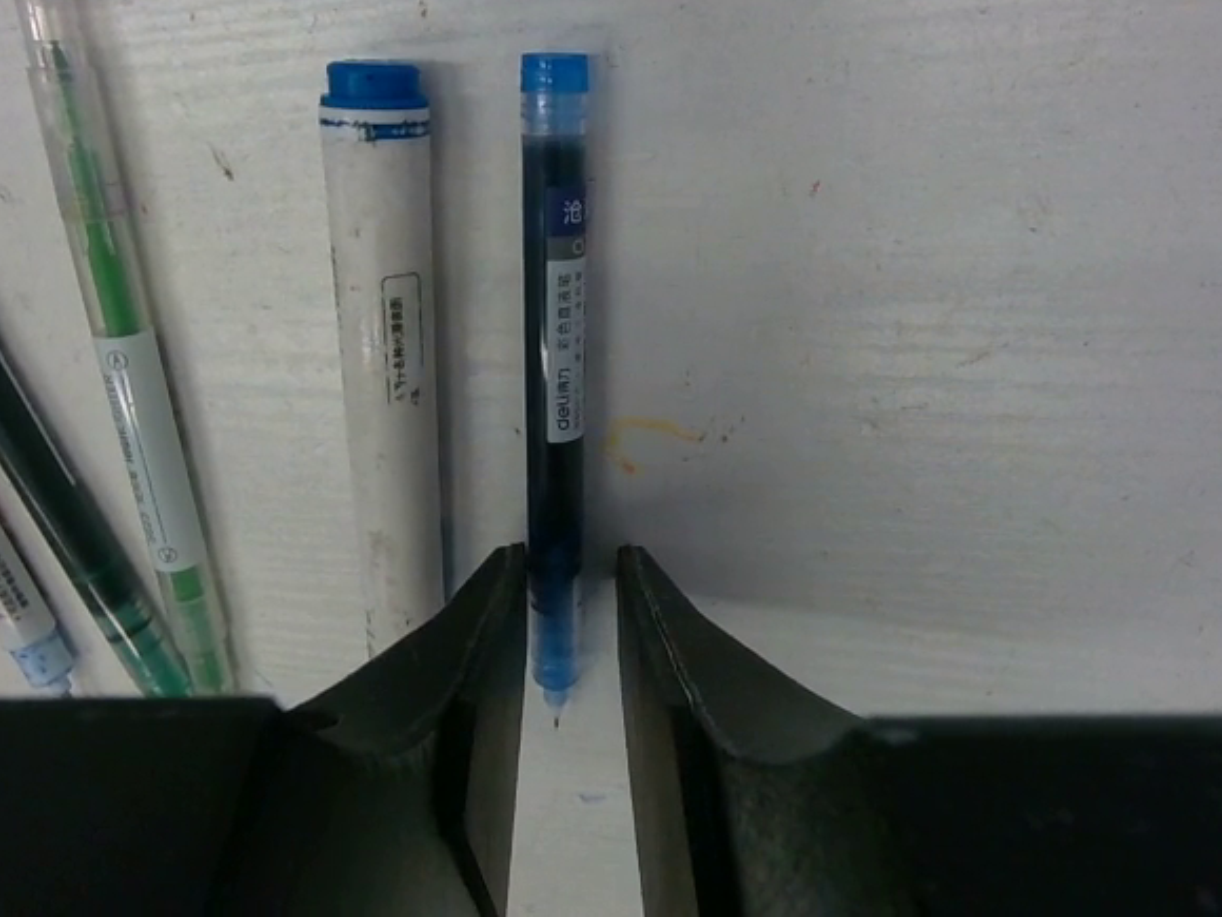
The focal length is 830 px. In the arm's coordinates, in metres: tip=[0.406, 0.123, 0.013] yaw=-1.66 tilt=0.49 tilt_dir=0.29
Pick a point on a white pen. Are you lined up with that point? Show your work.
White pen: at (384, 327)
Going straight down, the gripper lands at: (569, 523)
Error right in the image ≈ -0.026 m
Error up in the image ≈ 0.040 m
Image right, in the arm's axes = (cos(yaw), sin(yaw)) = (cos(-1.66), sin(-1.66)) = (-0.089, -0.996)
Image up, in the arm's axes = (-sin(yaw), cos(yaw)) = (0.996, -0.089)
Move = error right · image right + error up · image up = -0.026 · (-0.089, -0.996) + 0.040 · (0.996, -0.089) = (0.042, 0.022) m
Target = tip + move = (0.406, 0.123) + (0.042, 0.022) = (0.448, 0.145) m
Length of the move = √(0.042² + 0.022²) = 0.047 m
Lined up (within 0.02 m)? 0.047 ≥ 0.02, so no
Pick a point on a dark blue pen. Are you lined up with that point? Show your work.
Dark blue pen: at (557, 306)
Going straight down, the gripper lands at: (569, 523)
Error right in the image ≈ -0.001 m
Error up in the image ≈ 0.042 m
Image right, in the arm's axes = (cos(yaw), sin(yaw)) = (cos(-1.66), sin(-1.66)) = (-0.089, -0.996)
Image up, in the arm's axes = (-sin(yaw), cos(yaw)) = (0.996, -0.089)
Move = error right · image right + error up · image up = -0.001 · (-0.089, -0.996) + 0.042 · (0.996, -0.089) = (0.042, -0.003) m
Target = tip + move = (0.406, 0.123) + (0.042, -0.003) = (0.448, 0.120) m
Length of the move = √(0.042² + (-0.003)²) = 0.042 m
Lined up (within 0.02 m)? 0.042 ≥ 0.02, so no
